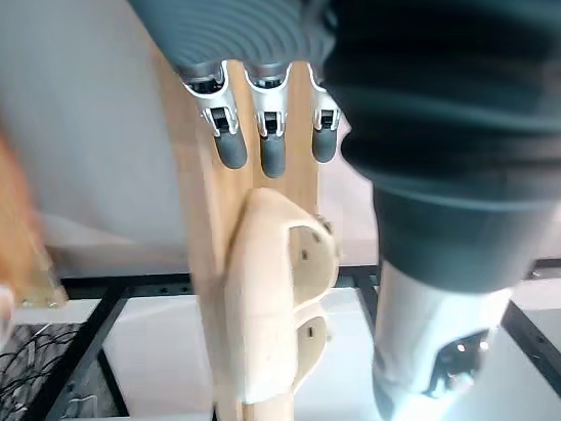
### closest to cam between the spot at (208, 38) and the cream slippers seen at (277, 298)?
The spot at (208, 38).

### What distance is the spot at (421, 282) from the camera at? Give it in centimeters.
Approximately 6.1 cm.

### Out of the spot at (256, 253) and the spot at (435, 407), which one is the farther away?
The spot at (256, 253).

